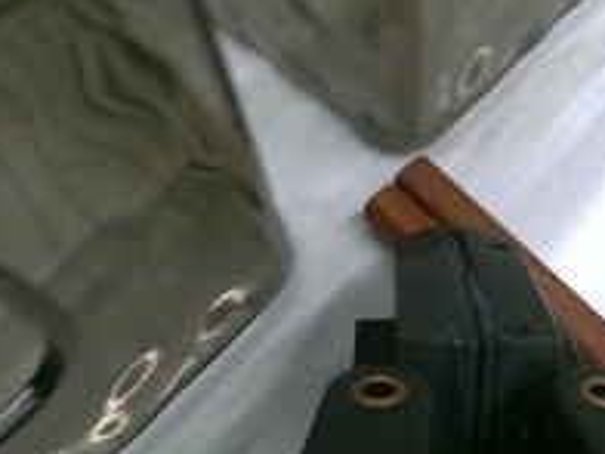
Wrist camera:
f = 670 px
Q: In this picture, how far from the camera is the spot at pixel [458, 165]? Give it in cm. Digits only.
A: 12.5
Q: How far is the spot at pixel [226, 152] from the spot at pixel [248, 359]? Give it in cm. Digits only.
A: 4.6
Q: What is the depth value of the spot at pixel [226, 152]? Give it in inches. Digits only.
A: 3.2
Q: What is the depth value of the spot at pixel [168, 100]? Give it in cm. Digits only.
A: 6.8
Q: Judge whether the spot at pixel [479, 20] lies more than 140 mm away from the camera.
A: Nope
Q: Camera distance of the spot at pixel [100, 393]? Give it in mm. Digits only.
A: 93
